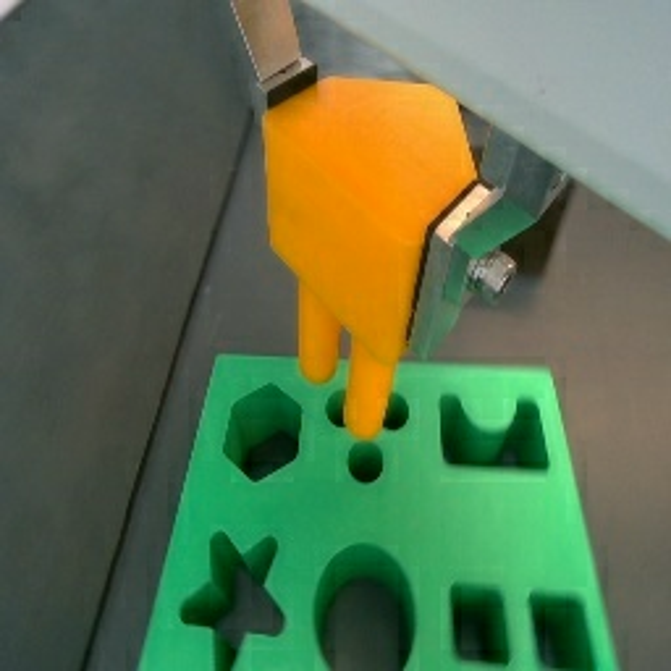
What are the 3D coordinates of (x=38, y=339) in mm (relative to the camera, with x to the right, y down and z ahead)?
(-200, 1, 280)

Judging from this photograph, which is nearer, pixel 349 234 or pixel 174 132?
pixel 349 234

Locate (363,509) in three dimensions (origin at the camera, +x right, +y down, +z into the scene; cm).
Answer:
(2.0, 7.4, 23.5)

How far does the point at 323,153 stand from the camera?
0.436 feet

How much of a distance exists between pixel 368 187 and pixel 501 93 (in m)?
0.059

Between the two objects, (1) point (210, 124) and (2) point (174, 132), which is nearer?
(2) point (174, 132)

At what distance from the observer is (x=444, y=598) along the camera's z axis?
0.689ft

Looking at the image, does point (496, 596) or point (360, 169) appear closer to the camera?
point (360, 169)

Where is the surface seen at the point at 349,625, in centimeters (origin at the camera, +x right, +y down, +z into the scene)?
(1.4, 13.2, 24.9)

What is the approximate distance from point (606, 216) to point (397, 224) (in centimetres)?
39.5

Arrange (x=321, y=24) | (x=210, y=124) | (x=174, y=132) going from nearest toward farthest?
(x=174, y=132)
(x=210, y=124)
(x=321, y=24)

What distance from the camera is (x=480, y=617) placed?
0.233 m

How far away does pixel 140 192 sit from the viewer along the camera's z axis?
0.376 m

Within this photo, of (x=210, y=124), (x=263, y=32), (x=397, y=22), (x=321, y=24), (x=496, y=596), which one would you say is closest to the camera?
(x=397, y=22)

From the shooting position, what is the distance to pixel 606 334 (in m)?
0.341

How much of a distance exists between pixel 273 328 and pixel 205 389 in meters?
0.071

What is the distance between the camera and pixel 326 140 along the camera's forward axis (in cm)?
13.5

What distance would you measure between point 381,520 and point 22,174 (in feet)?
1.044

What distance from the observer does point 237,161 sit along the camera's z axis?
0.497 meters

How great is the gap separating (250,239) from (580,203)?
1.128 ft

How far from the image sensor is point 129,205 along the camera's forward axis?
0.364m

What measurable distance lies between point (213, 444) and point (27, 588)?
0.122 m

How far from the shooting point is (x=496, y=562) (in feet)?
0.709
